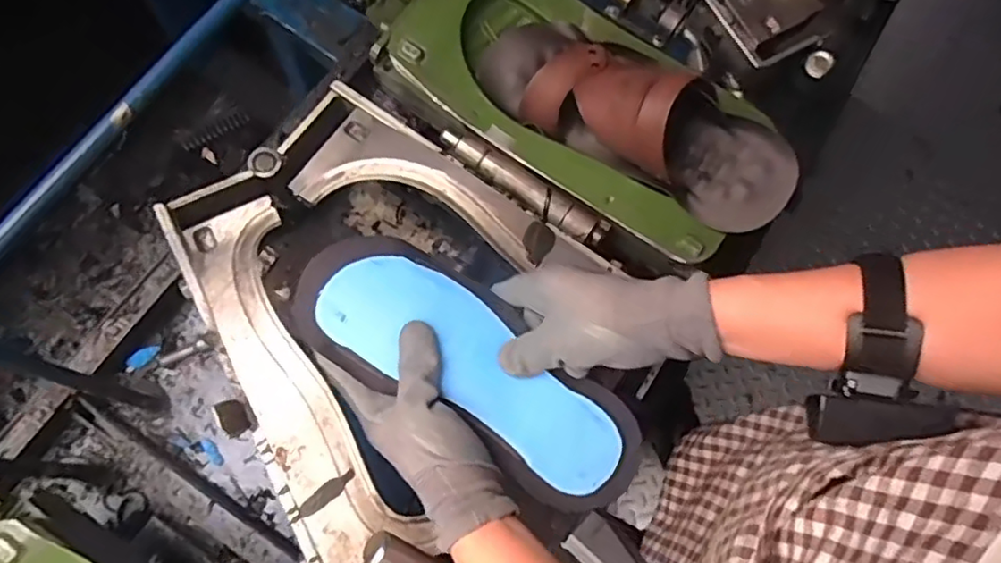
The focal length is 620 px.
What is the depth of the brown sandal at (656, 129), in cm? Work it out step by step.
Opposite edges: (497, 38), (790, 202)
Actual size: about 28.2 cm
Size in pixels = sqrt((790 - 497)^2 + (202 - 38)^2) = 336 px
Distance = focal length * actual size / size in pixels = 620 * 28.2 / 336 = 52.0 cm
